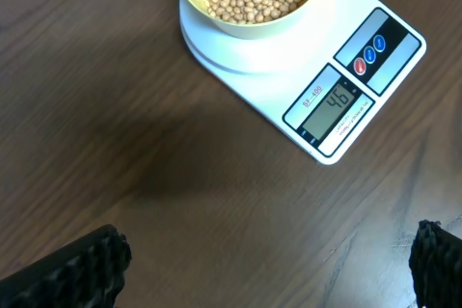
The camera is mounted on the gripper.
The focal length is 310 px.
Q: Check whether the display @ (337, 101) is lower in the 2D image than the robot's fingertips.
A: no
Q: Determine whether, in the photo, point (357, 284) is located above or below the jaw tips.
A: below
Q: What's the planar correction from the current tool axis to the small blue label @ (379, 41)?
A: 10.0 centimeters right, then 2.3 centimeters up
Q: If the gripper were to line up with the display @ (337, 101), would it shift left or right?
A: right
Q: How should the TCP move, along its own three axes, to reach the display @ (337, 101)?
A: 5.9 centimeters right, then 2.4 centimeters down, then 19.1 centimeters forward
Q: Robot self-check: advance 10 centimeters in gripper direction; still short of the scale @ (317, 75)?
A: yes
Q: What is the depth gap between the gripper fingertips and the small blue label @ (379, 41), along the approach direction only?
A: 22.4 centimeters
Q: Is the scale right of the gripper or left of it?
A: right
